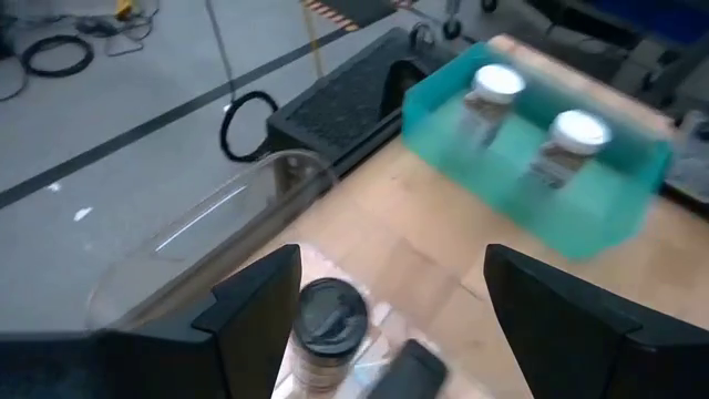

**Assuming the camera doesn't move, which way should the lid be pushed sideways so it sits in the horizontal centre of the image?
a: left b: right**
a

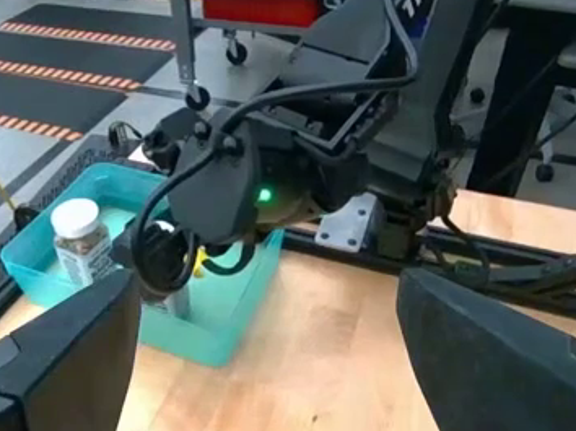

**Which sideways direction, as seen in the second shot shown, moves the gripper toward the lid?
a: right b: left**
b

